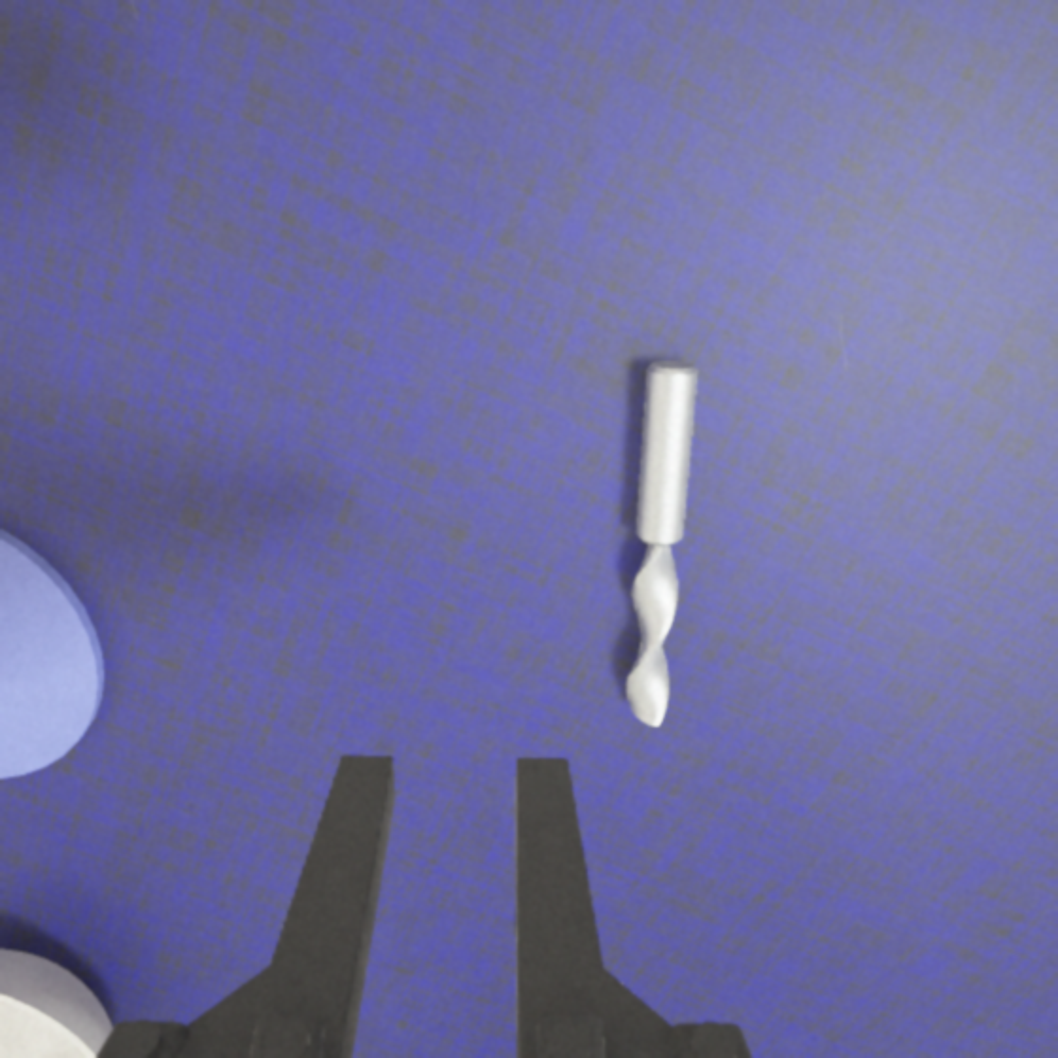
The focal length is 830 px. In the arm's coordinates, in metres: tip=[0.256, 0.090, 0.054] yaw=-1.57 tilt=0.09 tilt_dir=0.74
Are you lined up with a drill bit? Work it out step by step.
Drill bit: at (660, 526)
Spot straight below the gripper: (505, 503)
Error right in the image ~ 0.043 m
Error up in the image ~ 0.000 m
Image right, in the arm's axes = (cos(yaw), sin(yaw)) = (cos(-1.57), sin(-1.57)) = (0.001, -1.000)
Image up, in the arm's axes = (-sin(yaw), cos(yaw)) = (1.000, 0.001)
Move = error right * image right + error up * image up = 0.043 * (0.001, -1.000) + 0.000 * (1.000, 0.001) = (0.000, -0.043) m
Goal = tip + move = (0.256, 0.090) + (0.000, -0.043) = (0.256, 0.047) m
Distance to move = sqrt(0.000**2 + (-0.043)**2) = 0.043 m
Lined up (within 0.02 m)? 0.043 >= 0.02, so no
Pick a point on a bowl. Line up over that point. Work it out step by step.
Bowl: at (53, 1006)
Spot straight below the gripper: (505, 503)
Error right in the image ~ -0.149 m
Error up in the image ~ -0.181 m
Image right, in the arm's axes = (cos(yaw), sin(yaw)) = (cos(-1.57), sin(-1.57)) = (0.001, -1.000)
Image up, in the arm's axes = (-sin(yaw), cos(yaw)) = (1.000, 0.001)
Move = error right * image right + error up * image up = -0.149 * (0.001, -1.000) + (-0.181) * (1.000, 0.001) = (-0.181, 0.149) m
Goal = tip + move = (0.256, 0.090) + (-0.181, 0.149) = (0.075, 0.239) m
Distance to move = sqrt((-0.181)**2 + 0.149**2) = 0.234 m
Already lined up (within 0.02 m)? 0.234 >= 0.02, so no
